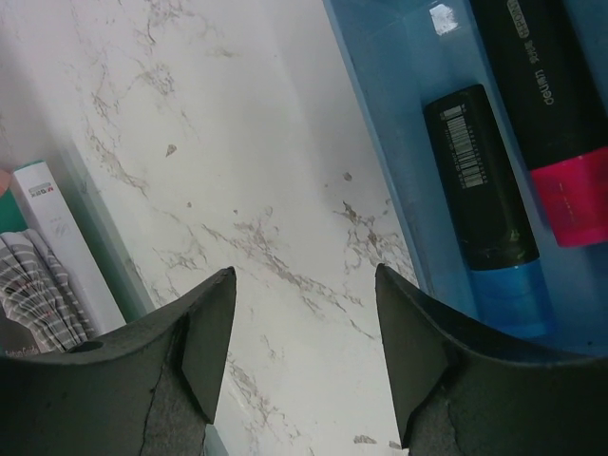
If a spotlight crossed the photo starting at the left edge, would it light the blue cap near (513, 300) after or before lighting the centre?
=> After.
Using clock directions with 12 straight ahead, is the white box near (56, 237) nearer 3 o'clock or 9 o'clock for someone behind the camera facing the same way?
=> 9 o'clock.
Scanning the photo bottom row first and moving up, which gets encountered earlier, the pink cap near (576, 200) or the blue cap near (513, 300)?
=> The blue cap.
